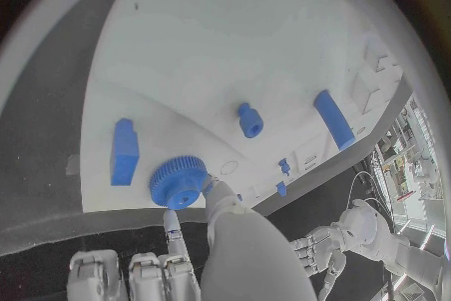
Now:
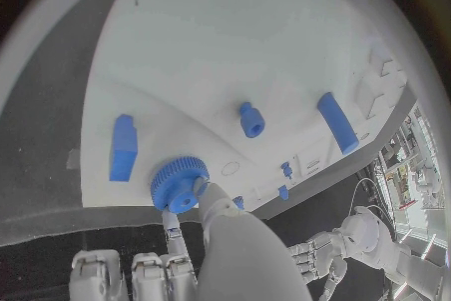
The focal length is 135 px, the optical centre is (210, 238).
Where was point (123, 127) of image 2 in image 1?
[123, 131]
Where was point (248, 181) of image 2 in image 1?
[247, 179]
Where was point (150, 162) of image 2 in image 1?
[150, 165]
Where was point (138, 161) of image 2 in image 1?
[138, 164]
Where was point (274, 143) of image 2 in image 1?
[272, 141]
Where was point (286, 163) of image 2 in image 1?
[284, 160]
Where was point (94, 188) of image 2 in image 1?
[94, 193]
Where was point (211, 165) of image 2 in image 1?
[210, 165]
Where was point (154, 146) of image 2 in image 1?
[154, 149]
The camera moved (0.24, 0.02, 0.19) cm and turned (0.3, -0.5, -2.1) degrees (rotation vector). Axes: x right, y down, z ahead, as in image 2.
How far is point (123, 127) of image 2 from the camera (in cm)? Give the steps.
Same point in image 1: (123, 131)
Lens distortion: too large to triangulate
Depth ~ 5.6 cm
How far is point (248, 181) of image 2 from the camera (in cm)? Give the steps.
Same point in image 1: (247, 179)
Lens distortion: too large to triangulate
Depth ~ 19.6 cm
